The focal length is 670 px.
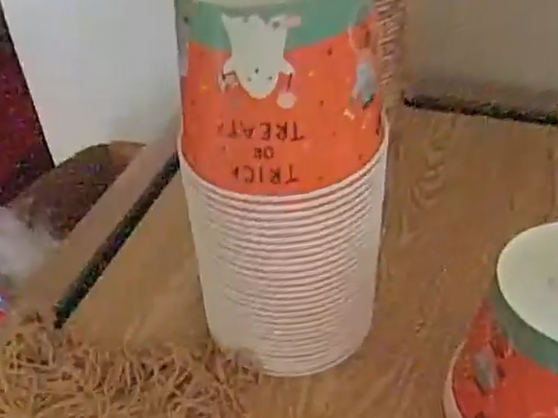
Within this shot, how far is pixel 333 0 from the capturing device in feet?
1.413

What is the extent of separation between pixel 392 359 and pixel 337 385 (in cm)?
5.9

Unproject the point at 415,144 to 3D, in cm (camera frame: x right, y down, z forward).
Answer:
(16.5, -7.7, 85.0)

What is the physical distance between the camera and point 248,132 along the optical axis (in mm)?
462

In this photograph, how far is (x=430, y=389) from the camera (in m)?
0.591

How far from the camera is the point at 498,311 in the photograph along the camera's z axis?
1.610 feet

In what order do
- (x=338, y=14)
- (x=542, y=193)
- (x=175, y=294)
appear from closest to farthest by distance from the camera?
1. (x=338, y=14)
2. (x=175, y=294)
3. (x=542, y=193)

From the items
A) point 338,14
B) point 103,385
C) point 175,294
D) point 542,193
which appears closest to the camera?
point 338,14

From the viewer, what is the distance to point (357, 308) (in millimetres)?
612

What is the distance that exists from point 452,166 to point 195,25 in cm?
49.6

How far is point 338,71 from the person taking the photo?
44.9 cm

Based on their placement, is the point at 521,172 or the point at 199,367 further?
the point at 521,172

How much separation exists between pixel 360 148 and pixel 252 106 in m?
0.091

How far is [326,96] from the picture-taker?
453 millimetres

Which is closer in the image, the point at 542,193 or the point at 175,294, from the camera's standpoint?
the point at 175,294

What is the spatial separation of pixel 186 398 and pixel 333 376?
0.456ft

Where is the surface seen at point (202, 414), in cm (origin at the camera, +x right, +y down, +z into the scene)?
(-6.6, 17.8, 56.2)

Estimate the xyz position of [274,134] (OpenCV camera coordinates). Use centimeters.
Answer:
(-0.4, -5.0, 45.8)

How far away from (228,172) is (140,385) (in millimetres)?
225

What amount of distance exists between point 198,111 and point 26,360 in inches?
11.54

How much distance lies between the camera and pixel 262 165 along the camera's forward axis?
473 millimetres

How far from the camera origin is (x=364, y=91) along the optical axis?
48.0 cm

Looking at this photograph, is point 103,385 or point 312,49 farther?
point 103,385
